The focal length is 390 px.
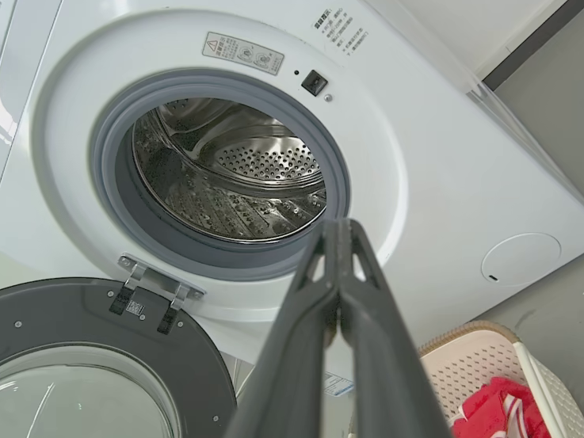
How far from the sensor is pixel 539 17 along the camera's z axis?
2.770 feet

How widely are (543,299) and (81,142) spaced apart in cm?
70.1

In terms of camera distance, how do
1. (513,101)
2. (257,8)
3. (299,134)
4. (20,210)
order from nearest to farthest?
(257,8), (299,134), (20,210), (513,101)

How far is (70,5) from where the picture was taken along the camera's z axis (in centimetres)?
39.4

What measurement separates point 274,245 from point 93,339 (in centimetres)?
29.1

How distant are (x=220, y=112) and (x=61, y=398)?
59.2 cm

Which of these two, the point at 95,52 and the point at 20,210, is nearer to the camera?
the point at 95,52

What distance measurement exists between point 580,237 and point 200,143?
30.28 inches

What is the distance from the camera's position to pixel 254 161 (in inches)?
36.76

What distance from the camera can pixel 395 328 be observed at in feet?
0.242

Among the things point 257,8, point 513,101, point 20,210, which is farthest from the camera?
point 513,101

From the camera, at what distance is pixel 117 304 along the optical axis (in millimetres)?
606

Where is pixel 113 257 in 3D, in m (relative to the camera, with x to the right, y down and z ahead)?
(-0.280, 0.061, 0.648)

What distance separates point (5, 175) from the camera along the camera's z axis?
54.0cm

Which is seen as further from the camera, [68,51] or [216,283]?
[216,283]

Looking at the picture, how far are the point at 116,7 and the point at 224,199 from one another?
0.558 metres

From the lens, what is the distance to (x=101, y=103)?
473 millimetres

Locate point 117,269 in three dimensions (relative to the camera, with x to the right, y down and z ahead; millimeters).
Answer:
(-278, 81, 658)

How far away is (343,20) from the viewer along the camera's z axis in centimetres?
36.9

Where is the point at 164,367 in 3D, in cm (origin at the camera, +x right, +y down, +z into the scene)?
(-18.7, 21.9, 60.1)

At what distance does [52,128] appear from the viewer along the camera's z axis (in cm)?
50.0

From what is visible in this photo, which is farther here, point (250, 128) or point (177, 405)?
point (250, 128)

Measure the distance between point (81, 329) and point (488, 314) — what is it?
63.4 centimetres
